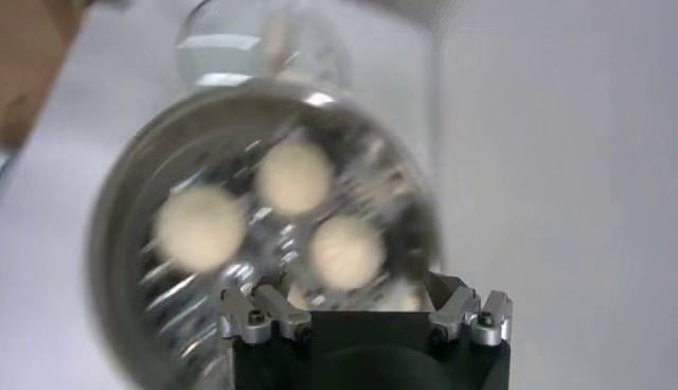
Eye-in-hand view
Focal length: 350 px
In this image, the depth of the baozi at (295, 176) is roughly 359 mm.
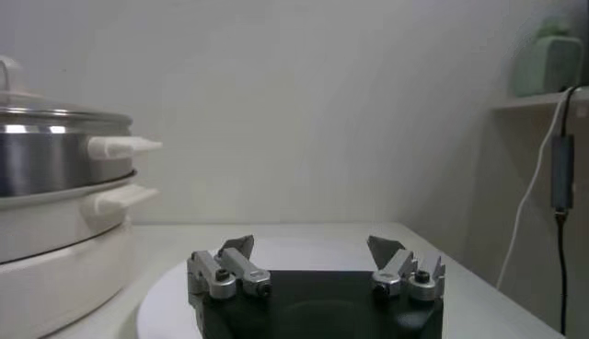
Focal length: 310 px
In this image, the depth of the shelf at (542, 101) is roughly 550 mm.
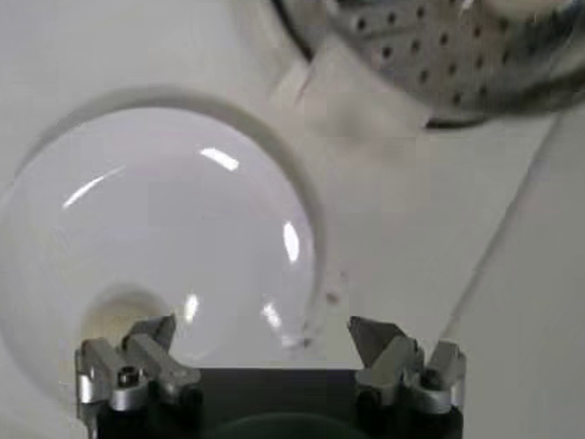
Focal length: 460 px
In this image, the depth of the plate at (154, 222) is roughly 446 mm.
